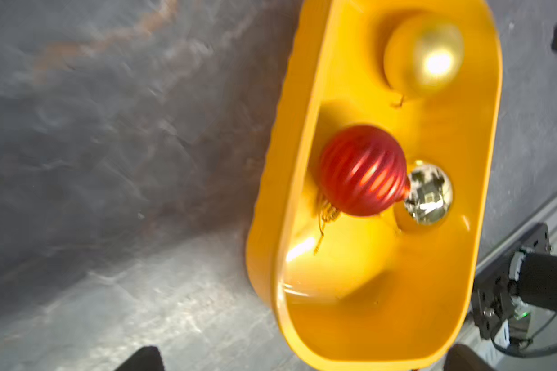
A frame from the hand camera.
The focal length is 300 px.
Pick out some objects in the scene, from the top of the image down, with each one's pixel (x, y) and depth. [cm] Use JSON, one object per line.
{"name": "gold christmas ornament", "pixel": [424, 53], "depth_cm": 21.1}
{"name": "red christmas ornament", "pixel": [363, 168], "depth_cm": 18.2}
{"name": "shiny silver ornament", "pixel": [430, 197], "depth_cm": 21.3}

